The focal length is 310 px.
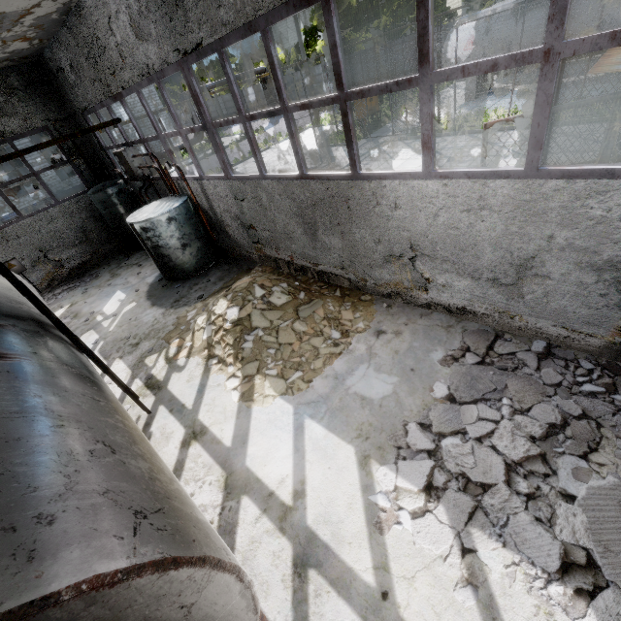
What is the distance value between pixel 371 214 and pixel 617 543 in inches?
205

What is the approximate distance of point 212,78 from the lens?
52.2m

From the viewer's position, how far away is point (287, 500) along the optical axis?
4207mm

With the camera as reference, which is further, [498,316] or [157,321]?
[157,321]

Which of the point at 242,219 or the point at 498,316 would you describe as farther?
the point at 242,219

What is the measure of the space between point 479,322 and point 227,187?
683 cm

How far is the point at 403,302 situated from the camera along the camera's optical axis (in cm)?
658

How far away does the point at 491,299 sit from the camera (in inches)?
203

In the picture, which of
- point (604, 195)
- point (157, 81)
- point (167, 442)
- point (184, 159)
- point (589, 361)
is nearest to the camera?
point (604, 195)

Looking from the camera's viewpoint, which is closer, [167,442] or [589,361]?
[589,361]

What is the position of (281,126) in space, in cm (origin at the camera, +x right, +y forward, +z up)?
(-298, 3228, 1912)

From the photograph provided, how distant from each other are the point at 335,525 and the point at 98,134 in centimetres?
1511

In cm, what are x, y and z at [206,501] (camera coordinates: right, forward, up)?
(-151, 448, -275)

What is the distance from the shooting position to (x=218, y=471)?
15.7ft

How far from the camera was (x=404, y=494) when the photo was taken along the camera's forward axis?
3.89 meters

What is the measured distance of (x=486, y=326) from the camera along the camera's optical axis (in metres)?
5.56

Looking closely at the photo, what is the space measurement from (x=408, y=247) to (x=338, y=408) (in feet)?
10.1

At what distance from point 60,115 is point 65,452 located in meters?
15.2

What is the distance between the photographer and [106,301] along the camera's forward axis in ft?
34.8

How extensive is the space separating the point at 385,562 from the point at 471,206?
4.64m

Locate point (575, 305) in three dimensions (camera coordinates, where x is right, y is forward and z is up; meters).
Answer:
(3.72, 4.36, 0.07)

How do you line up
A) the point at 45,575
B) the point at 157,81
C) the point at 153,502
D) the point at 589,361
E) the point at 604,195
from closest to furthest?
the point at 45,575 < the point at 153,502 < the point at 604,195 < the point at 589,361 < the point at 157,81

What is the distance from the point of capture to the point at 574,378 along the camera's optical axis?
14.5 feet
